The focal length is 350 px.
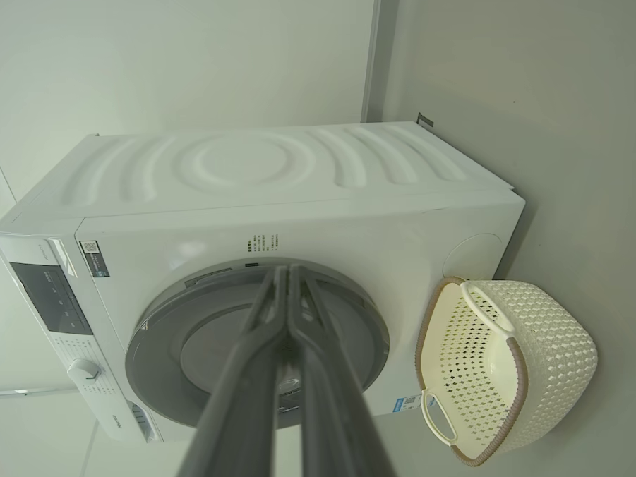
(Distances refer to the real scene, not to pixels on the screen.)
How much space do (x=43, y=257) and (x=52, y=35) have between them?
71.5 centimetres

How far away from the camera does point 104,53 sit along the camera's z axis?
855mm

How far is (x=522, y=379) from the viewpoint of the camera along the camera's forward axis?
447mm

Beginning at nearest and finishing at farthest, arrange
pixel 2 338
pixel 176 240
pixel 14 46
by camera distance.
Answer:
1. pixel 176 240
2. pixel 14 46
3. pixel 2 338

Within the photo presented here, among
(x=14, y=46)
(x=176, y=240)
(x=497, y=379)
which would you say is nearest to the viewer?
(x=176, y=240)

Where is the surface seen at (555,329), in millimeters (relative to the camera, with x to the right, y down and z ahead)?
(326, 126, 502)

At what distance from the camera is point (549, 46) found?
54.0cm

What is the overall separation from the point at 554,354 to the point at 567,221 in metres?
0.197

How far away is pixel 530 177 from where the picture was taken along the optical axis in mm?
598

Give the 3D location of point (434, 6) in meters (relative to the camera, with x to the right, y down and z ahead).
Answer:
(0.278, -0.555, 0.835)

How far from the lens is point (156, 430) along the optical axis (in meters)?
0.706

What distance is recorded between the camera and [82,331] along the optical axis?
1.742 ft

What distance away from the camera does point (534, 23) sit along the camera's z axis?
0.562m

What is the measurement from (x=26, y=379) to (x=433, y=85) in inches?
74.08

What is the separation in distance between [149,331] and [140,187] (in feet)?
0.739

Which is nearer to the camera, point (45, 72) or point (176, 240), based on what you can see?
point (176, 240)

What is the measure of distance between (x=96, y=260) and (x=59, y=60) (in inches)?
28.48

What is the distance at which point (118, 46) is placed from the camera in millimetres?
854

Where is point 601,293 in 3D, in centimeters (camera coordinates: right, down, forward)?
(37.8, 7.3, 48.9)

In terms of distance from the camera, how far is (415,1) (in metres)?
0.917

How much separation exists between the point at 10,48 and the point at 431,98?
3.531 feet

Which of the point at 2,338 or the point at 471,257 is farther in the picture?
the point at 2,338

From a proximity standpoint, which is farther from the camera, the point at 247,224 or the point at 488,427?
the point at 488,427
